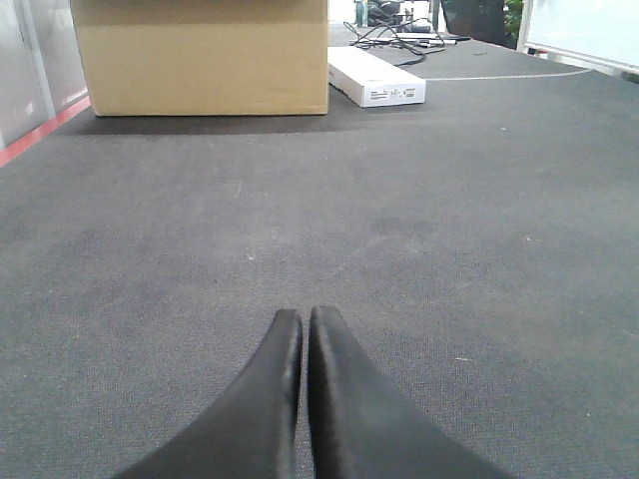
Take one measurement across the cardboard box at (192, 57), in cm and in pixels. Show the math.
True size ≈ 39.2 cm
Edges: (82, 57), (326, 57)
Size in the image = 326 − 82 = 244 px
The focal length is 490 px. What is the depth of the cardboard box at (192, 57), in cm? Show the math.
Distance from the camera = focal length × true size / size in the image = 490 × 39.2 / 244 = 78.7 cm
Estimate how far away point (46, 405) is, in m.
0.310
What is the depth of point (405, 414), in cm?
7.8
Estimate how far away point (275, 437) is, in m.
0.068
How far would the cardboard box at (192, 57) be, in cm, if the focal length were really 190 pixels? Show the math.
Distance from the camera = focal length × true size / size in the image = 190 × 39.2 / 244 = 30.5 cm
